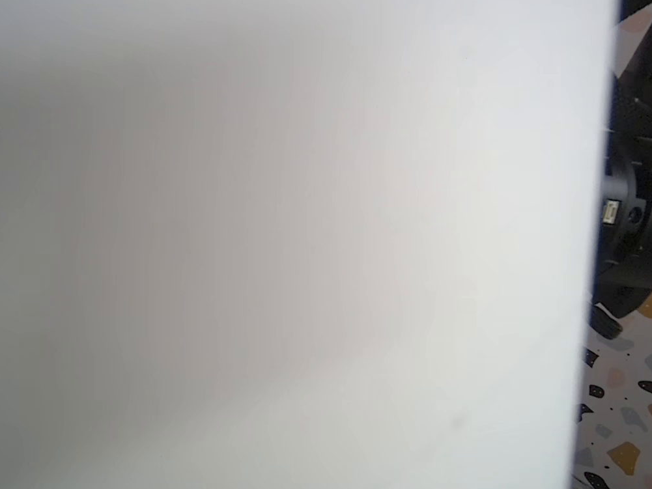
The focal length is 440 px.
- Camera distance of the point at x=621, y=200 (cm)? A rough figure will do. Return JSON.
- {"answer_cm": 16}
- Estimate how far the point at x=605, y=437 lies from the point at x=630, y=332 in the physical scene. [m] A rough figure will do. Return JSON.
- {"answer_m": 0.18}
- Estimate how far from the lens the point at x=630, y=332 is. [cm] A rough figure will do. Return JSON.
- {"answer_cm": 69}
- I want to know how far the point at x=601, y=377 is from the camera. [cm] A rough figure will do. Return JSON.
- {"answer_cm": 74}
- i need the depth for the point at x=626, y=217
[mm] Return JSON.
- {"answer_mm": 157}
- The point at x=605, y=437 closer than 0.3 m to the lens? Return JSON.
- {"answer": false}
